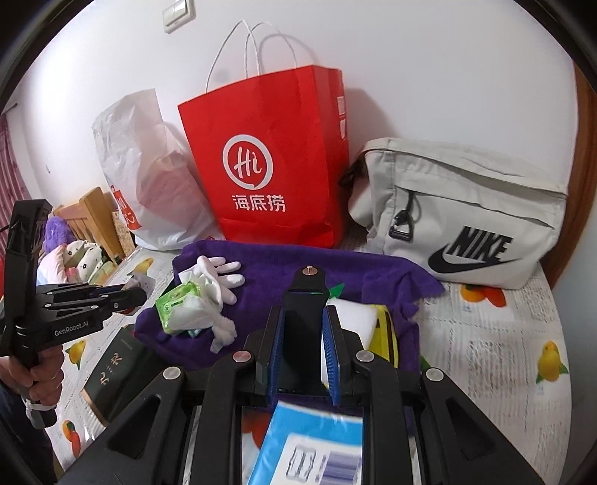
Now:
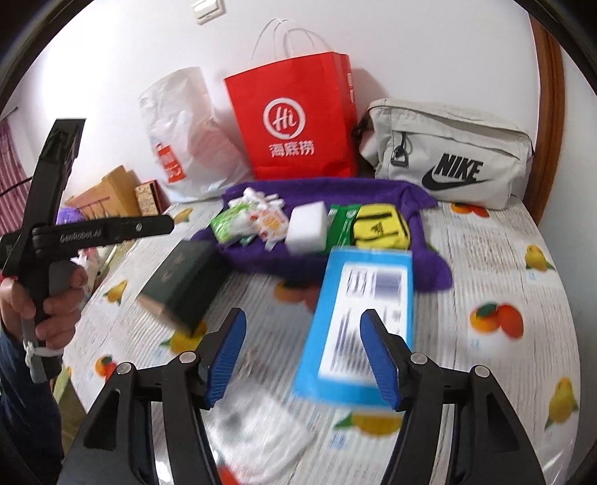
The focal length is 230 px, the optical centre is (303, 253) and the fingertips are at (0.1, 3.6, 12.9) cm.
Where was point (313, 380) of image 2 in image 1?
out of view
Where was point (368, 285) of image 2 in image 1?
[314, 472]
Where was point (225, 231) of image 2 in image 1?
[168, 322]
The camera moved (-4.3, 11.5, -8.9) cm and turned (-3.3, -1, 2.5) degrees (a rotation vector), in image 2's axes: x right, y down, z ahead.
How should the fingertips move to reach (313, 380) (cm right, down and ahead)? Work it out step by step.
Match in image 1: out of view, so can't triangulate
Estimated depth ≈ 15.4 cm
Right of the camera ≈ 0.8 cm
Down from the camera ≈ 9.6 cm
From the fingertips = (right, down, depth) - fingertips = (0.8, 9.6, 15.4) - (0.1, 3.6, 12.9) = (0.7, 6.0, 2.5) cm
Between the fingers? no
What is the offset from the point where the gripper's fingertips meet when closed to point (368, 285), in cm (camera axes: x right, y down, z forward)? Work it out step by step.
Match in image 1: (314, 472)
Lens distortion: too large to triangulate
Estimated depth ≈ 20.4 cm
Right of the camera ≈ 6.0 cm
Down from the camera ≈ 3.0 cm
From the fingertips = (right, down, depth) - fingertips = (6.0, 3.0, 20.4) - (0.1, 3.6, 12.9) = (5.9, -0.6, 7.5) cm
Between the fingers? no
